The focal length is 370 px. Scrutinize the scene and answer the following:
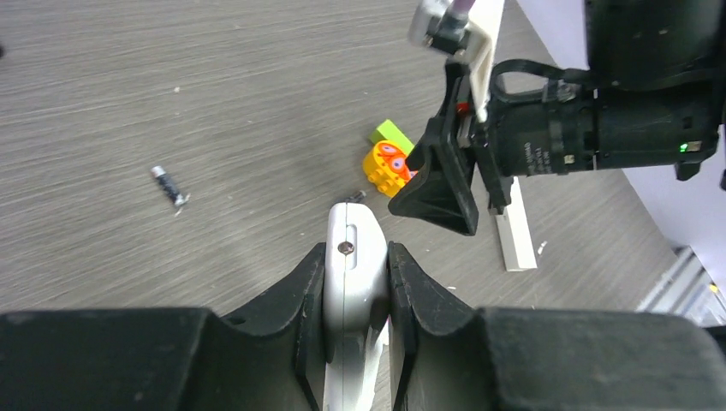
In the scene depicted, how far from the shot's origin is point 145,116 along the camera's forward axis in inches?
13.83

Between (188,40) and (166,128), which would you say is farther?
(188,40)

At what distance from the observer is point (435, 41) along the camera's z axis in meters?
0.20

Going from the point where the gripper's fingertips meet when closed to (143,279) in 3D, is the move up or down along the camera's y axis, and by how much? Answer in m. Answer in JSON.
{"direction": "down", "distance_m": 0.043}

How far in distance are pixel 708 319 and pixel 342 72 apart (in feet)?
2.31

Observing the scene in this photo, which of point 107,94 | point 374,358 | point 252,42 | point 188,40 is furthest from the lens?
point 252,42

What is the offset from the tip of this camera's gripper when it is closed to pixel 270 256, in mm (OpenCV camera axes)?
(-85, 30, 206)

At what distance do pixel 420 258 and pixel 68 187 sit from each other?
34.1 cm

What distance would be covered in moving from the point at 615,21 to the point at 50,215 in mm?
401

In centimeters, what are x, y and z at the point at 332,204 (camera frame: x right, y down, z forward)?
(-3.3, -0.2, 39.9)

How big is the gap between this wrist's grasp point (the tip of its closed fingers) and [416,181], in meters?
0.14

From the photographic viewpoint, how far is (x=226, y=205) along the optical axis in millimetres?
354

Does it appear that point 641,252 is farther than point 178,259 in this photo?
Yes

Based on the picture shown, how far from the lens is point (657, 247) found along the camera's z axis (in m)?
0.62

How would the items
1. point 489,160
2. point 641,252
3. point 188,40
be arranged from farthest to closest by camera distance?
point 641,252
point 188,40
point 489,160

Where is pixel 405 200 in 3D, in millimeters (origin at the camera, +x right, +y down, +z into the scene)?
(34, -4, 302)

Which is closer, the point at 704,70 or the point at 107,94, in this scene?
the point at 704,70

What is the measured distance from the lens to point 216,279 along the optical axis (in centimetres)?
32.9

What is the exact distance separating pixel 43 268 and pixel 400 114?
1.291 feet

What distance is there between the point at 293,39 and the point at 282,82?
68 mm

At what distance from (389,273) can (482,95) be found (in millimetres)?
147

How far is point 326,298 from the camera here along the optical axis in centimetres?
11.1

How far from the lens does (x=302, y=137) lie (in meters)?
0.41

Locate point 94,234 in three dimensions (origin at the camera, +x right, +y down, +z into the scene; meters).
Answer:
(-0.222, 0.023, 0.303)

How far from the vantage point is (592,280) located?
20.61 inches

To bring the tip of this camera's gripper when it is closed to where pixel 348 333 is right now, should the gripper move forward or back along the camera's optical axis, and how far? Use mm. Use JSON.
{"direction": "back", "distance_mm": 39}

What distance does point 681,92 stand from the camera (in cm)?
19.1
